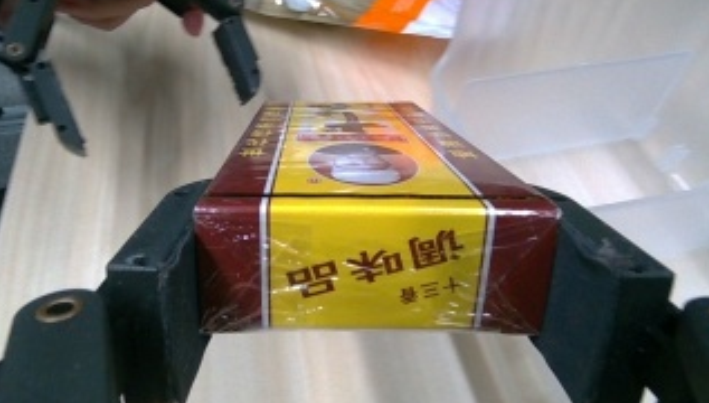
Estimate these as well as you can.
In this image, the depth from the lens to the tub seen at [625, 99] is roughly 27 cm.
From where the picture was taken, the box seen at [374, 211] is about 8 cm away.
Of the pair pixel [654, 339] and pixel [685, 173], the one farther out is pixel [685, 173].
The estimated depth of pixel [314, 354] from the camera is 22 cm.
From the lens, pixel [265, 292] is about 8 cm away.
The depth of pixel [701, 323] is 7 cm.
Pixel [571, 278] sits 8 cm from the camera.
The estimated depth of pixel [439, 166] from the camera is 10 cm.
